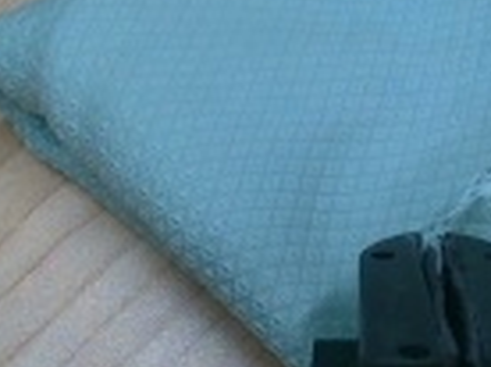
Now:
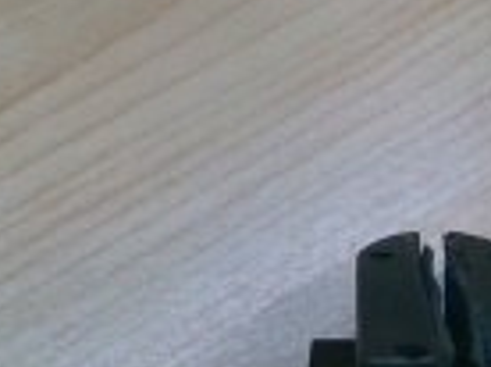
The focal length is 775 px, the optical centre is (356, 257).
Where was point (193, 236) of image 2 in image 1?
out of view
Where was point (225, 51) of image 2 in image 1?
out of view
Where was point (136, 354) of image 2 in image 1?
out of view
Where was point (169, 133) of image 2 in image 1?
out of view
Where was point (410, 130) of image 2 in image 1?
out of view
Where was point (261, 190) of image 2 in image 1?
out of view
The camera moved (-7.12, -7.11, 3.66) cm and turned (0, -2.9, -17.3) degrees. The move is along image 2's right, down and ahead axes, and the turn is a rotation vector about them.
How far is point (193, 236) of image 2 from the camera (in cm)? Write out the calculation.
In image 1: out of view, so can't triangulate
Depth by eye ~ 11.9 cm
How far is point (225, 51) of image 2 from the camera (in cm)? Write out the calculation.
In image 1: out of view, so can't triangulate
Depth by eye ~ 13.7 cm
